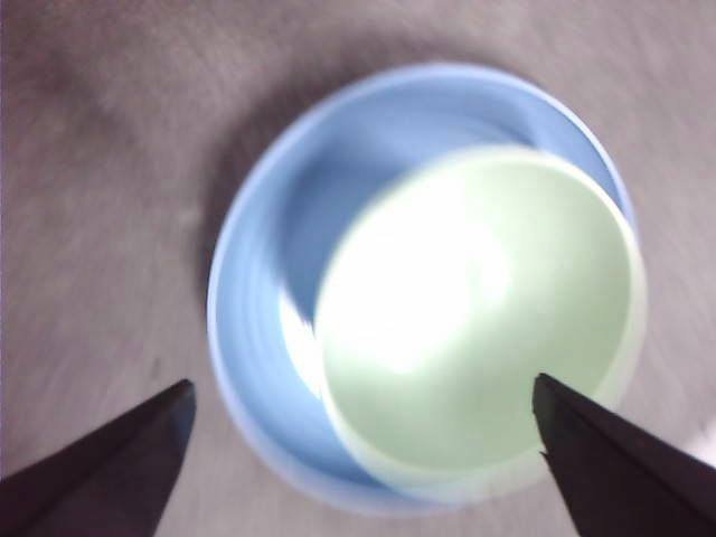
The bowl near [481, 324] would end up on which side, left or right, if the picture were turned through 360°? right
If I poke the bowl near [481, 324] on its left side, will it slide toward the centre of the photo? no
